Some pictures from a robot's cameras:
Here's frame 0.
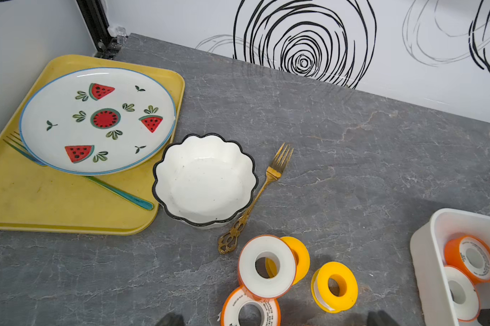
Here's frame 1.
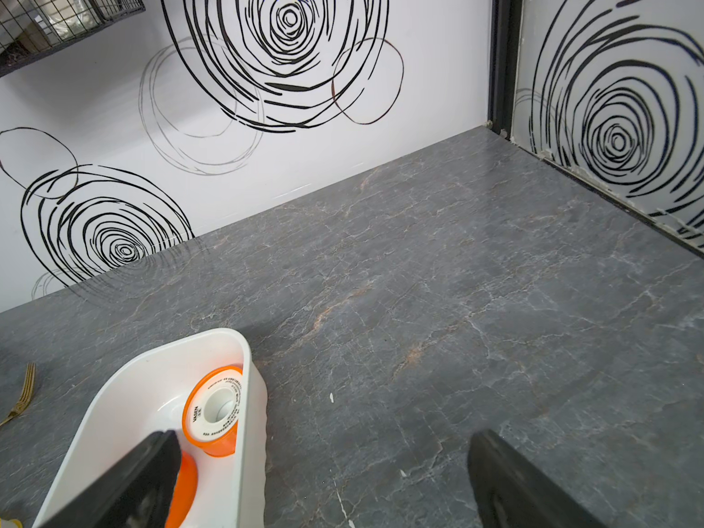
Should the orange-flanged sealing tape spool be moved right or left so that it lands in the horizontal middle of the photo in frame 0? left
